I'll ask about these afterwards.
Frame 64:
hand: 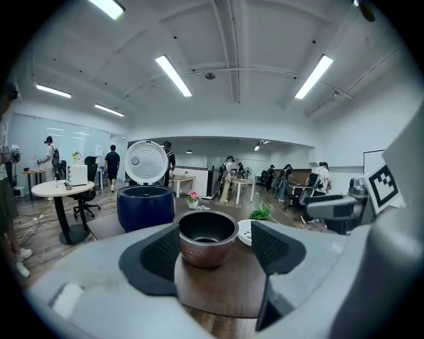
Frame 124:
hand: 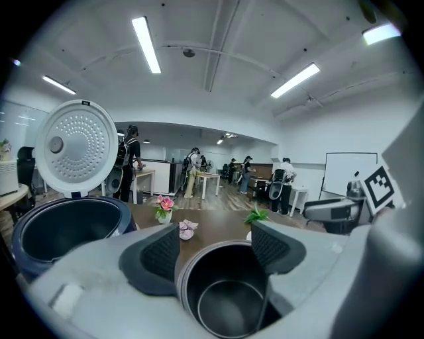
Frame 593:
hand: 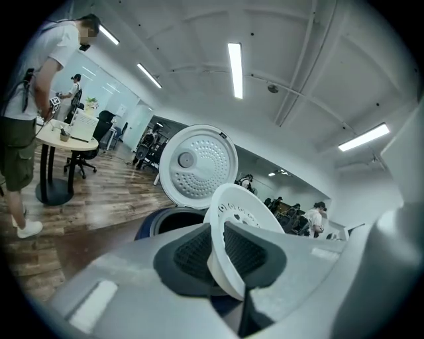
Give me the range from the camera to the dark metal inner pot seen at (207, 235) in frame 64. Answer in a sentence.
The camera sees the dark metal inner pot seen at (207, 235) in frame 64 at a depth of 0.42 m.
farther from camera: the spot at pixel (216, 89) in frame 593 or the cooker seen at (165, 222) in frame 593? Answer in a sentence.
From the camera's viewpoint, the farther of the spot at pixel (216, 89) in frame 593 and the cooker seen at (165, 222) in frame 593 is the spot at pixel (216, 89) in frame 593.
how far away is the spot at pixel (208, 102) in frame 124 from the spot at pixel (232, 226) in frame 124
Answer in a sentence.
The spot at pixel (232, 226) in frame 124 and the spot at pixel (208, 102) in frame 124 are 3.17 m apart.
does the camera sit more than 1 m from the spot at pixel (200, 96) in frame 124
yes
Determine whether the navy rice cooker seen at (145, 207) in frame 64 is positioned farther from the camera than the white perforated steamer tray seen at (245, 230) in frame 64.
no
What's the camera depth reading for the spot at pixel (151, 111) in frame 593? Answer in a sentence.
Seen from the camera, the spot at pixel (151, 111) in frame 593 lies at a depth of 3.89 m.
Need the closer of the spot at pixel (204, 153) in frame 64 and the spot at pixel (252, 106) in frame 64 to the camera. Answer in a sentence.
In the depth comparison of the spot at pixel (204, 153) in frame 64 and the spot at pixel (252, 106) in frame 64, the closer one is the spot at pixel (252, 106) in frame 64.
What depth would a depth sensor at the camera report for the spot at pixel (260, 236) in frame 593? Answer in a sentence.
Relative to the camera, the spot at pixel (260, 236) in frame 593 sits at a depth of 0.07 m.
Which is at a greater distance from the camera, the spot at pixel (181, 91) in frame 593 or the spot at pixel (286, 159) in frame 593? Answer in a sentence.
Of the spot at pixel (181, 91) in frame 593 and the spot at pixel (286, 159) in frame 593, the more remote from the camera is the spot at pixel (181, 91) in frame 593.
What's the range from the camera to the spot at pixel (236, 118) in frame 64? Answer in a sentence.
The range from the camera to the spot at pixel (236, 118) in frame 64 is 2.91 m.
